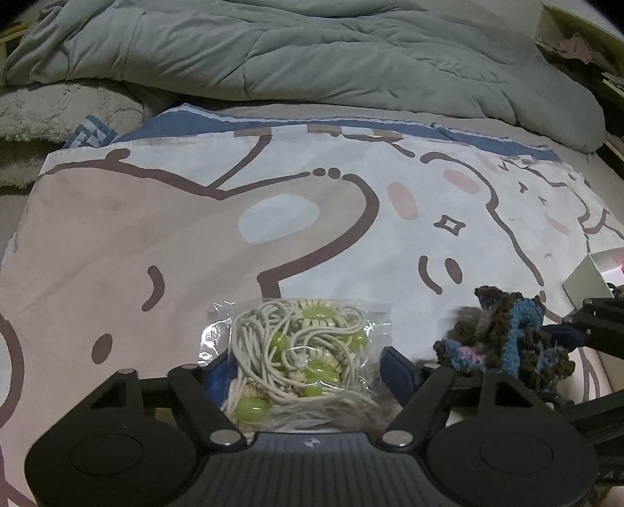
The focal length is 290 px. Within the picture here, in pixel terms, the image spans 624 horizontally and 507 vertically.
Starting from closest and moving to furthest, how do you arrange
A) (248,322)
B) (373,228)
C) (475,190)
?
(248,322) < (373,228) < (475,190)

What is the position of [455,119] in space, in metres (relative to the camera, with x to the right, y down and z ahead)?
(0.296, -0.287, 0.511)

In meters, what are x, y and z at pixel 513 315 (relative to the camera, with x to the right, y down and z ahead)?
(0.106, 0.030, 0.124)

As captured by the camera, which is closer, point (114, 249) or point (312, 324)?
point (312, 324)

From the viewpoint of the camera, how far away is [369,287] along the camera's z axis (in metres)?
0.20

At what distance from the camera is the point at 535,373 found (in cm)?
11.1

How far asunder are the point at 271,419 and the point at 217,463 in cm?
7.1

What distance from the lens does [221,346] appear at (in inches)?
6.30

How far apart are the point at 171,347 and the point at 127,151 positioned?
21.0 cm

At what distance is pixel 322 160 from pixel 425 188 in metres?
0.11

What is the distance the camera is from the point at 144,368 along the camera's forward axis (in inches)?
5.59

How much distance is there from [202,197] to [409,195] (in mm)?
190

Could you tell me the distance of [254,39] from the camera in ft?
1.22

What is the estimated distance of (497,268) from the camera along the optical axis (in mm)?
221

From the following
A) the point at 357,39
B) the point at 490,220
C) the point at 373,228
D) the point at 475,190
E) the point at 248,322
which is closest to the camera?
the point at 248,322

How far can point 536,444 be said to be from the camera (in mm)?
41

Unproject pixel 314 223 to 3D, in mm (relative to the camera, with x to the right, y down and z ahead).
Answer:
(2, -24, 230)

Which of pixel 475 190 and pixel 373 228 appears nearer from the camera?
pixel 373 228

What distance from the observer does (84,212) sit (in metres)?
0.20

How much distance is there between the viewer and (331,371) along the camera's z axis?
125mm

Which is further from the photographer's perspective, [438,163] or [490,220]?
[438,163]

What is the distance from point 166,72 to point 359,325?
42.7 cm

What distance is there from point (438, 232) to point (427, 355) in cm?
11.7
